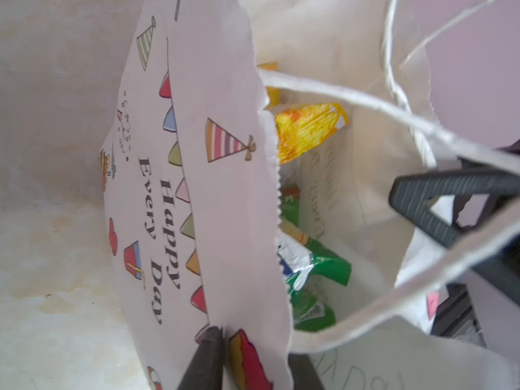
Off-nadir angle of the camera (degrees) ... 34 deg
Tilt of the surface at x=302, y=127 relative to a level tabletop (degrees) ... 24 deg
